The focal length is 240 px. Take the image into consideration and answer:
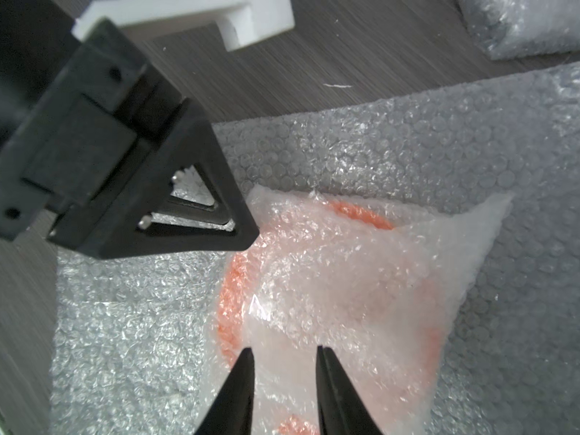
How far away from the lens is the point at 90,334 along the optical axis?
7.58 inches

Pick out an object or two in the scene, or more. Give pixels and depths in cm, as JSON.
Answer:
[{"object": "orange plate", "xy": [232, 271], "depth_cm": 17.3}]

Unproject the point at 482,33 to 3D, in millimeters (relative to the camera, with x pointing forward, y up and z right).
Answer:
(185, 132, 149)

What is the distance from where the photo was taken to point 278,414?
16.1 cm

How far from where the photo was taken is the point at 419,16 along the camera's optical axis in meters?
0.207

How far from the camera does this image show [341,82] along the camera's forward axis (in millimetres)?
207

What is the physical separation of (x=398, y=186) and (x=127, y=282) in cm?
21.9

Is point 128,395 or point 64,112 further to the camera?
point 128,395

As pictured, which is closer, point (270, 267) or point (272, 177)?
point (270, 267)

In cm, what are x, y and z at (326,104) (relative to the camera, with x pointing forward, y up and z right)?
(20.6, 8.9, 3.1)

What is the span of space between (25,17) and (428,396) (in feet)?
0.824

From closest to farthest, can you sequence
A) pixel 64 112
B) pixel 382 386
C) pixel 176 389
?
1. pixel 64 112
2. pixel 382 386
3. pixel 176 389

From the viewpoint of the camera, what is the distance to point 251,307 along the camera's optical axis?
0.168m

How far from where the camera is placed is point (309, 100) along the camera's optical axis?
0.683ft

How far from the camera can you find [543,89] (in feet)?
0.527

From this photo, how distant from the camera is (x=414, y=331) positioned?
157 mm

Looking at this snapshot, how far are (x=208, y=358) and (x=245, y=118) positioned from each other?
180 millimetres

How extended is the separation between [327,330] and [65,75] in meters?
0.165
